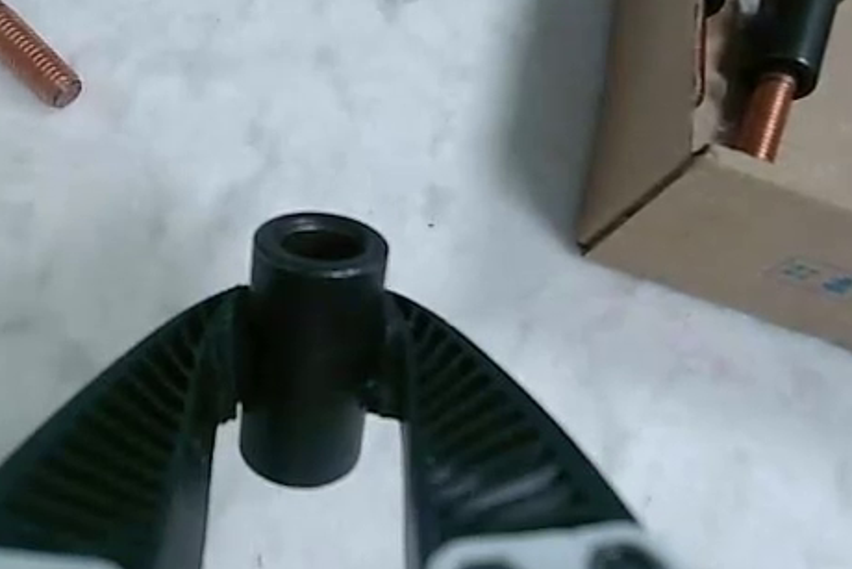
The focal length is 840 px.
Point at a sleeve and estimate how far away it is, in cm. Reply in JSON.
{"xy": [315, 369], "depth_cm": 12.1}
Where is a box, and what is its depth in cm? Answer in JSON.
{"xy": [647, 26], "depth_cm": 19.9}
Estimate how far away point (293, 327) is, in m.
0.120
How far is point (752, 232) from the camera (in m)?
0.166
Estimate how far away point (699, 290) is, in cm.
18.9
